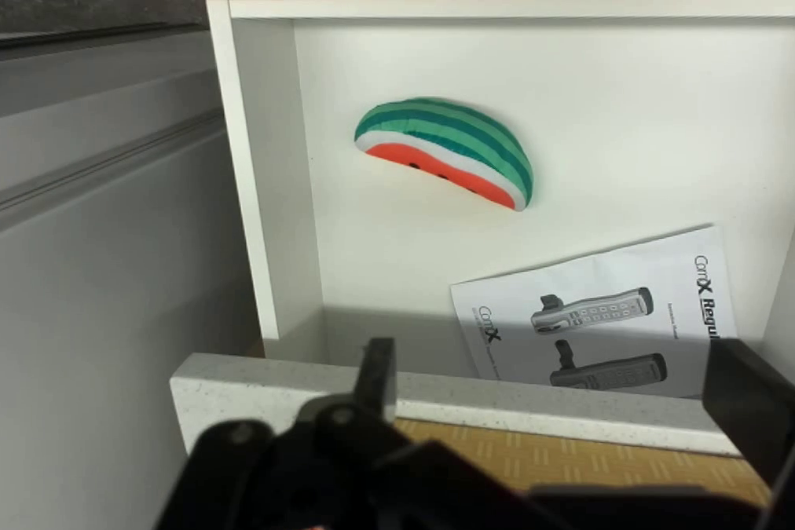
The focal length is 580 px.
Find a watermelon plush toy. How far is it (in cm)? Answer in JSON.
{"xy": [446, 149], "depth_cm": 40.0}
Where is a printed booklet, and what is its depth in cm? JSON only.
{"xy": [598, 313], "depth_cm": 46.6}
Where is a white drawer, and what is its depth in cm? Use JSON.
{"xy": [639, 117], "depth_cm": 39.6}
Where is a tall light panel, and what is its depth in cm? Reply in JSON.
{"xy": [74, 352], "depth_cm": 40.0}
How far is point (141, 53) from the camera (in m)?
0.655
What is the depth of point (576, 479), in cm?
29.0
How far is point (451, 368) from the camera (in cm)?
52.1
